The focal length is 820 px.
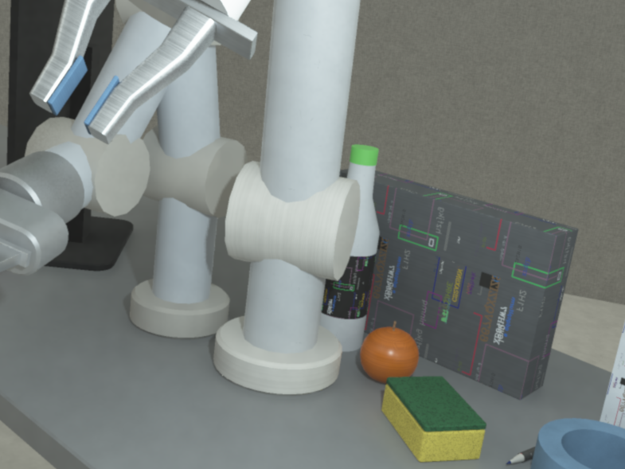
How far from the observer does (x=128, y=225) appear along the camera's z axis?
1.262 meters

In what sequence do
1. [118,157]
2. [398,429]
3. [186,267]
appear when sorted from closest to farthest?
1. [398,429]
2. [118,157]
3. [186,267]

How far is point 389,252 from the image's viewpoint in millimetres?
963

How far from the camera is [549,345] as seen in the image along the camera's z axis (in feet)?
2.955

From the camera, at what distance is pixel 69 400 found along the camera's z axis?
0.759 metres

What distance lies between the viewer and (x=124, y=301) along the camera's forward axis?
3.281 ft

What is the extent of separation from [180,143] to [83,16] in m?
0.475

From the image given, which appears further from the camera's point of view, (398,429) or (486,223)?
(486,223)

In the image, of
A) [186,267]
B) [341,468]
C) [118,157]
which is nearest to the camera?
[341,468]

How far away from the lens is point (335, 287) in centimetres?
92.1

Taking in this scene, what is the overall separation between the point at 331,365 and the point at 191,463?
0.665 ft

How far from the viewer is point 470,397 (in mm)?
870

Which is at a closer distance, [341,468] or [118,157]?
[341,468]

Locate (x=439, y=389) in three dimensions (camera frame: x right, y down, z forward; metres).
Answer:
(0.122, 0.149, 0.794)

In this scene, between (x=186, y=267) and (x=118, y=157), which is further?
(x=186, y=267)

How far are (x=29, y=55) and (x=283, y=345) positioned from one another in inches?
16.21

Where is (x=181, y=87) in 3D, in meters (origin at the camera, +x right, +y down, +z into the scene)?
(-0.132, -0.149, 0.834)

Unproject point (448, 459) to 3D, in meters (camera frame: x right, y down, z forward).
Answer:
(0.122, 0.201, 0.739)

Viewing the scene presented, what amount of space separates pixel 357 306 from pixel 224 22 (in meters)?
0.570

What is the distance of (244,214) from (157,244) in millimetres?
174

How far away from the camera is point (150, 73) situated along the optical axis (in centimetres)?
39.0

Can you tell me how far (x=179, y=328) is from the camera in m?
0.908

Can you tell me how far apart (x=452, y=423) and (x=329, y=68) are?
335 millimetres
